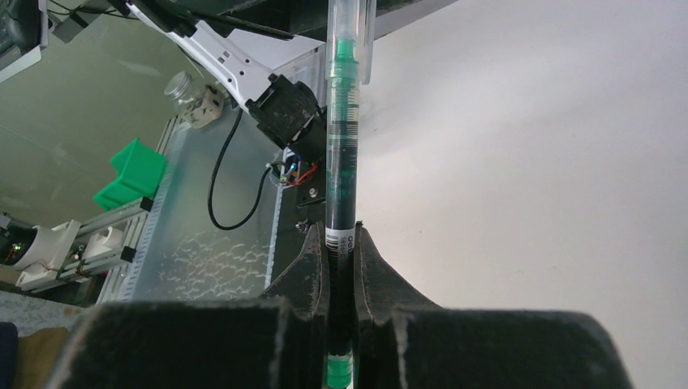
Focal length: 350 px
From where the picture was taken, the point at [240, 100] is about 461 millimeters away.
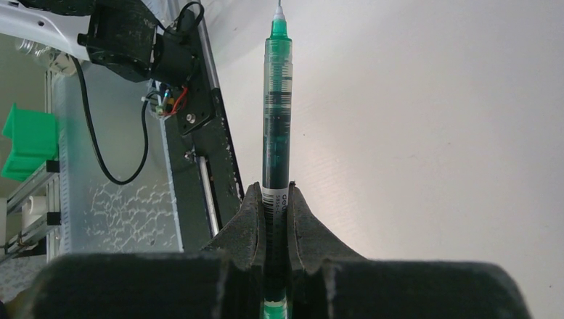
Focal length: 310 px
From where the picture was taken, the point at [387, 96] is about 301 millimeters away.
